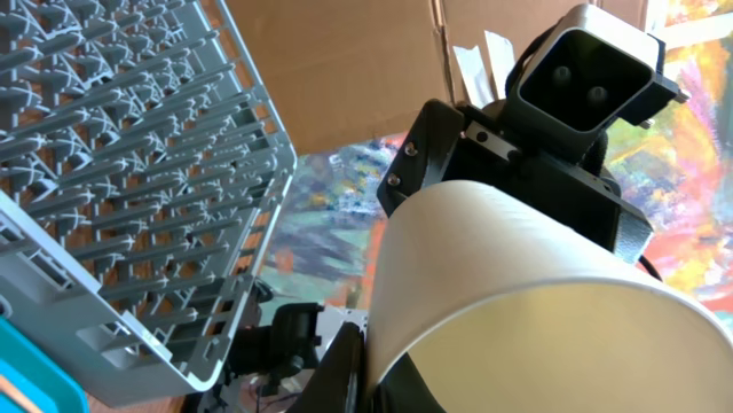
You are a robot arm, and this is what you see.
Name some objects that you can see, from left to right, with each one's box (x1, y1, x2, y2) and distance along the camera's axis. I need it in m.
1. gray plastic dish rack: [0, 0, 295, 406]; 0.473 m
2. cardboard box: [228, 0, 644, 154]; 0.819 m
3. colorful abstract painting: [261, 0, 733, 327]; 1.157 m

